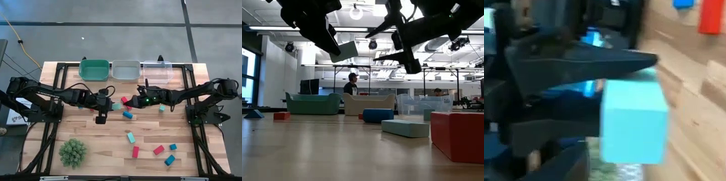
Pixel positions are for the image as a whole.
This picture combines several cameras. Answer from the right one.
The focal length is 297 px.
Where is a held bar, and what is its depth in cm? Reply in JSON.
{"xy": [633, 120], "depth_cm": 14.0}
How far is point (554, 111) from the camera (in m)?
0.21
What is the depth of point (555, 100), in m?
0.22
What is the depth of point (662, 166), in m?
0.44
